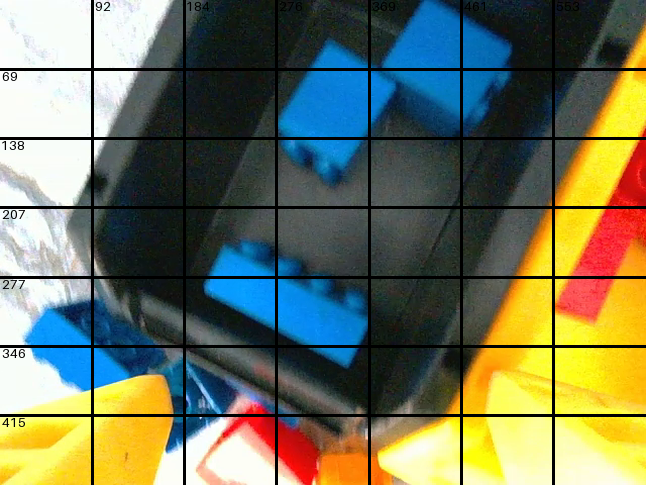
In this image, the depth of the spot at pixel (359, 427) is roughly 14.1 centimetres.
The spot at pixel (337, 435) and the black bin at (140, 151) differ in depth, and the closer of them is the black bin at (140, 151).
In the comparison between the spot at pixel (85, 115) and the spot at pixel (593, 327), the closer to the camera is the spot at pixel (593, 327).
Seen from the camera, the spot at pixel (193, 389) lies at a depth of 17.2 centimetres.
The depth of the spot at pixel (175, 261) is 17.0 centimetres.
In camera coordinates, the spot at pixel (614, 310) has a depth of 17.0 centimetres.
